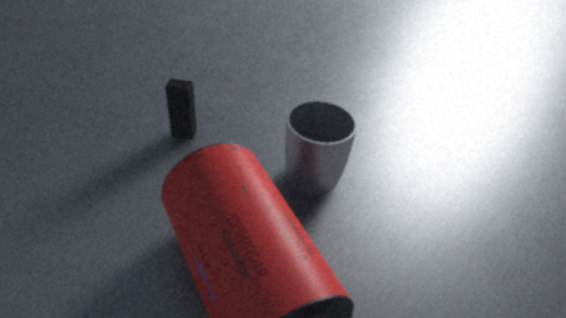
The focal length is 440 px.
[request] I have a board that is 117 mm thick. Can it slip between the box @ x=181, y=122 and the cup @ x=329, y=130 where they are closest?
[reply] no
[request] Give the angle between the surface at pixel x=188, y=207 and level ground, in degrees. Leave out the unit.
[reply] 49
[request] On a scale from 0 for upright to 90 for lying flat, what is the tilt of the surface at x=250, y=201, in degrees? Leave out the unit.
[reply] 83
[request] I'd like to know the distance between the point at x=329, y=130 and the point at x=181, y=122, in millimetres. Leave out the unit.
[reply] 117
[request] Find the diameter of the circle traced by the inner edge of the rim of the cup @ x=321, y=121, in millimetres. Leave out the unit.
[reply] 46
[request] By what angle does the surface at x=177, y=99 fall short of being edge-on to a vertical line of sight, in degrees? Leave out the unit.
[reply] 0
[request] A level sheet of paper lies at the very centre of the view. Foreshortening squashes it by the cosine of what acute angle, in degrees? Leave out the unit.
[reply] 47
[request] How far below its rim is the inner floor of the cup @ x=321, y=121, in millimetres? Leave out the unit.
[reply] 52
